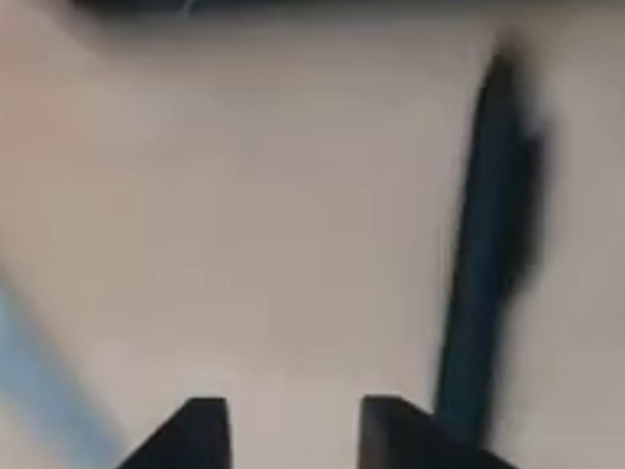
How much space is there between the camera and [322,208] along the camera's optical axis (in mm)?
208

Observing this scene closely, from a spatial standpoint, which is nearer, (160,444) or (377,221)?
(160,444)

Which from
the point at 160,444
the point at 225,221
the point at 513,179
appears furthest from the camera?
the point at 225,221

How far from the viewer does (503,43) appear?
0.20 m

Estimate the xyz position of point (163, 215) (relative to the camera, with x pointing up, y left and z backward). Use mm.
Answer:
(4, 32, -221)

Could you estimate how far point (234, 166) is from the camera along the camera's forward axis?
8.54 inches

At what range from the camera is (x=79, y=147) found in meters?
0.23

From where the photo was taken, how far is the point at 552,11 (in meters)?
0.20

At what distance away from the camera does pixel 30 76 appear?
24.2cm

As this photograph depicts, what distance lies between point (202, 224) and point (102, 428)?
4.7cm

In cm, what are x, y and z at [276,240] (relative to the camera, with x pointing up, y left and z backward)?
(-0.1, 0.8, -21.0)

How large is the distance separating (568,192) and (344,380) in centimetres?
5.2

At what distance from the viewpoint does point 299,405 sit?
20.0cm

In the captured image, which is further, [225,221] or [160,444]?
[225,221]

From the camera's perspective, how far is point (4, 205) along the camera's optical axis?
9.28 inches

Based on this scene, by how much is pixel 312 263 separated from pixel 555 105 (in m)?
0.05

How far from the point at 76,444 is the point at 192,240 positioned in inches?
1.92

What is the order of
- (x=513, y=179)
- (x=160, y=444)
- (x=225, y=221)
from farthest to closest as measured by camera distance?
1. (x=225, y=221)
2. (x=513, y=179)
3. (x=160, y=444)

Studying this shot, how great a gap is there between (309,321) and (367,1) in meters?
0.06

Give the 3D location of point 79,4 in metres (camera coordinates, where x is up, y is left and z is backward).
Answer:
(0.051, 0.052, -0.229)

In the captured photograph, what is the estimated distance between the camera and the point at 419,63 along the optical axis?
208 mm

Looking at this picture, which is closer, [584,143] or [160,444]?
[160,444]

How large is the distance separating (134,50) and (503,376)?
108mm
